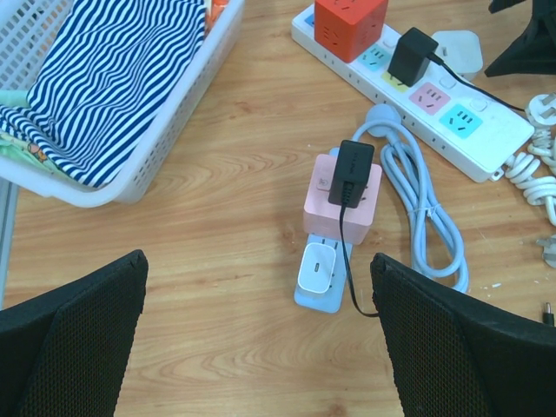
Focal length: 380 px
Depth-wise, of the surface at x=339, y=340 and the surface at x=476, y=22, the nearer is the surface at x=339, y=340.
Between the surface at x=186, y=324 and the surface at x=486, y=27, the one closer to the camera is the surface at x=186, y=324.
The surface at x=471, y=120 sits 41.2 centimeters from the camera.
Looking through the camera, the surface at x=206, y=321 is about 37.8 centimeters away.
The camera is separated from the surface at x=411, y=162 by 42.2 centimeters.
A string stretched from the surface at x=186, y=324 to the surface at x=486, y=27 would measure 51.8 centimeters.
